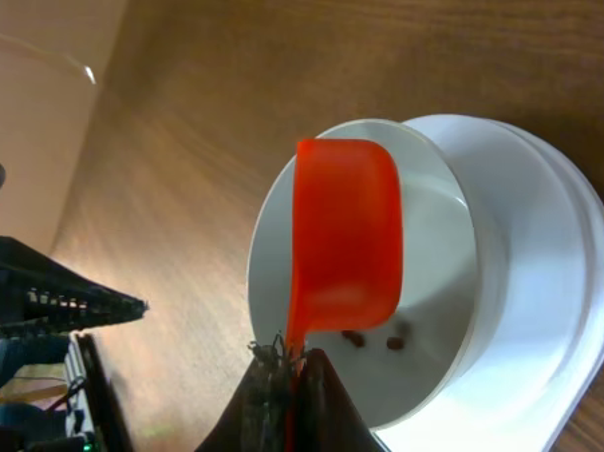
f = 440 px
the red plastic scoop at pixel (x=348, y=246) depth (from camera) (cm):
12
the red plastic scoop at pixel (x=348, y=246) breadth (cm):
3
